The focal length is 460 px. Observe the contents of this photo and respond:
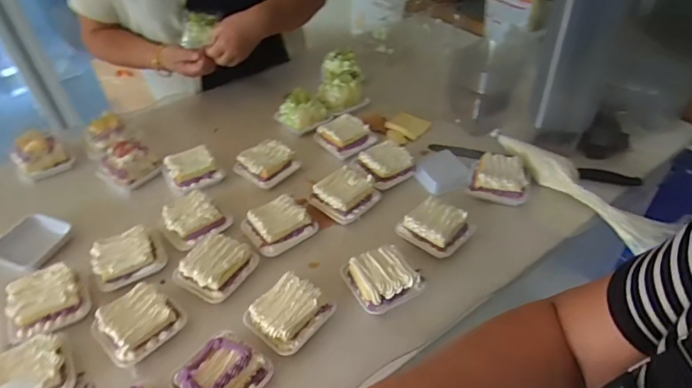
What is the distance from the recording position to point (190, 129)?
112.2 cm

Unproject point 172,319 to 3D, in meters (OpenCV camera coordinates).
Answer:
(-0.226, 0.164, 0.600)

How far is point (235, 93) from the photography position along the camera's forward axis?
1127 mm

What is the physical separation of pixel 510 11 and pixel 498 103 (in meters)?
0.318

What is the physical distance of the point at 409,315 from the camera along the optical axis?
647 mm

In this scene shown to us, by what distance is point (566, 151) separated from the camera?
868 mm

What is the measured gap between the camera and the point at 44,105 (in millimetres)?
1926

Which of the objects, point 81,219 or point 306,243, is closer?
point 306,243

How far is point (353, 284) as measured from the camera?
64.2 centimetres

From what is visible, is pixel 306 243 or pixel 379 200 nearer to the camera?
pixel 306 243

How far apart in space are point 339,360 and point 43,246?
1.669 feet

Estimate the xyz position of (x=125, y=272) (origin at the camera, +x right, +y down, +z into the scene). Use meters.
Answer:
(-0.319, 0.114, 0.665)

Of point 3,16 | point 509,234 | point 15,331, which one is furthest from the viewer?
point 3,16

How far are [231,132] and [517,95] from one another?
0.690 meters

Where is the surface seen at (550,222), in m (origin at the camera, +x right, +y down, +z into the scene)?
(0.331, 0.046, 0.744)

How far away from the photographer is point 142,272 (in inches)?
26.47

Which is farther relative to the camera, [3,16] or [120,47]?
[3,16]

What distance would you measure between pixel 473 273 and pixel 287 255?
0.925ft

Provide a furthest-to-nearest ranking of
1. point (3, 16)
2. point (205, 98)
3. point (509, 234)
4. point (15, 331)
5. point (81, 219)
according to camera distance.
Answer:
point (3, 16) > point (205, 98) > point (81, 219) > point (509, 234) > point (15, 331)

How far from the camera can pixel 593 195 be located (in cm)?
76.0

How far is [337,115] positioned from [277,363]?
1.703 ft

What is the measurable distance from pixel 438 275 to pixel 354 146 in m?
0.311

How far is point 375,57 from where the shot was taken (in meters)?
1.091
